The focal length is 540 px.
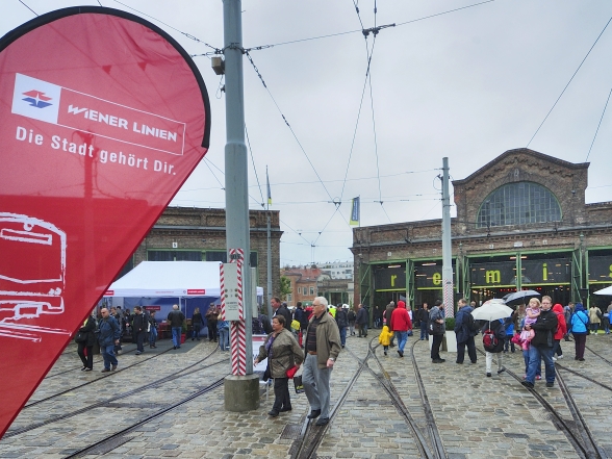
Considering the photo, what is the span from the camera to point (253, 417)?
799 centimetres

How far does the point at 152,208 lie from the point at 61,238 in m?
0.61

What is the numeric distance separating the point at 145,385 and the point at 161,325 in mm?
13312

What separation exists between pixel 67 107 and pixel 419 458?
5.02m

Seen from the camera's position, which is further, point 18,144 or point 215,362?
point 215,362

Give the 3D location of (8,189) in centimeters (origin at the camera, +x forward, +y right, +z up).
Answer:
(290, -158, 21)

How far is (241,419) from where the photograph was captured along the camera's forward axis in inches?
310

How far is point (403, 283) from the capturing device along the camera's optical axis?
1333 inches

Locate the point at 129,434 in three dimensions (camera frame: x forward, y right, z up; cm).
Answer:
(725, -235, -274)

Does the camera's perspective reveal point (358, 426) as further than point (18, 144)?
Yes

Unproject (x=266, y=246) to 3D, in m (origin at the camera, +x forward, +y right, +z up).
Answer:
(33.64, -2.42, -1.04)

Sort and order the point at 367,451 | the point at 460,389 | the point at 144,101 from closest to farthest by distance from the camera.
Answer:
the point at 144,101
the point at 367,451
the point at 460,389

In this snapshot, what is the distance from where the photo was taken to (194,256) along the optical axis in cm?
3214

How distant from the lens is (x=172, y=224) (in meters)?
31.9

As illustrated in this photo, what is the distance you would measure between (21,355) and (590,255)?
103 feet

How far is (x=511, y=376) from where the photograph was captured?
11.8m

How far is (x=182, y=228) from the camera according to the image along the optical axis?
3182cm

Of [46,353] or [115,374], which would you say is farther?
[115,374]

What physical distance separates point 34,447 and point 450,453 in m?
5.03

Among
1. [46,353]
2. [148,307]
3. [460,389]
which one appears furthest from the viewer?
[148,307]

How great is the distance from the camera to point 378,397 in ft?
31.4

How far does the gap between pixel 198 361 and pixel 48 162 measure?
43.8 feet

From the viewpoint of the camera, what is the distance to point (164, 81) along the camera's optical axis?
3700mm
